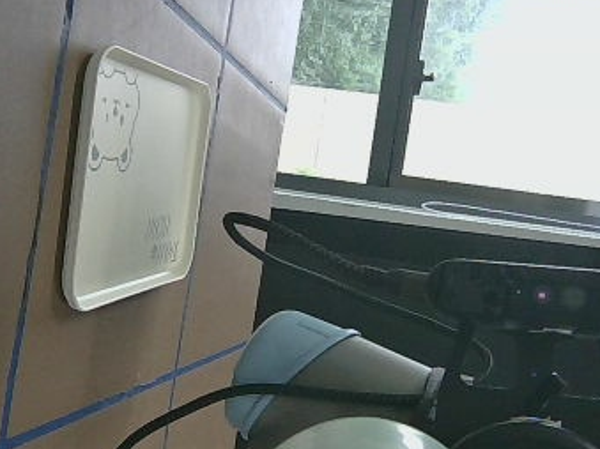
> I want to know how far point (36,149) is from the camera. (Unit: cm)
About 59 cm.
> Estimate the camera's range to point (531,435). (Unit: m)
Somewhere near 0.31 m.
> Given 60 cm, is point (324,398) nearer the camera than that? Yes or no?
yes
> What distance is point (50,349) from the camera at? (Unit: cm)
Maybe 66 cm.
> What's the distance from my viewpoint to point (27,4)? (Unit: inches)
22 in, roughly.
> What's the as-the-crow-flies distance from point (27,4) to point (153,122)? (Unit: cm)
Best guess: 26 cm.
